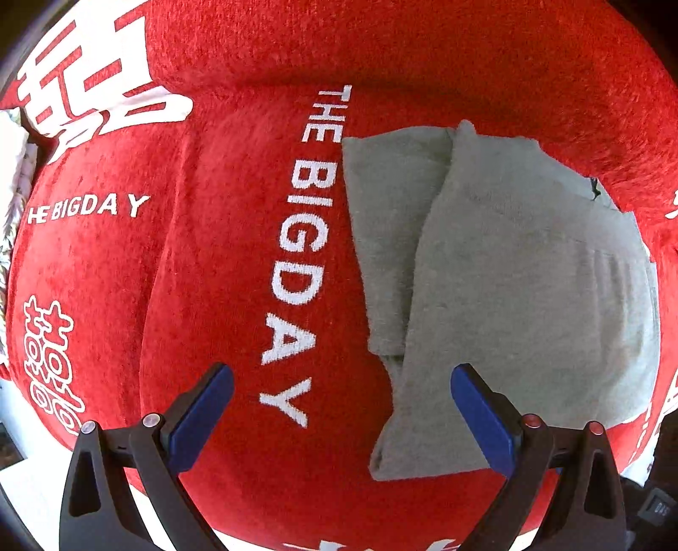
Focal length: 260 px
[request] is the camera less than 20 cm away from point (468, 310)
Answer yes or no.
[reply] Yes
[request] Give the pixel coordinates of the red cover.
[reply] (212, 297)
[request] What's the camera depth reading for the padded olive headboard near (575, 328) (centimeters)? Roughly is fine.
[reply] Not in the image
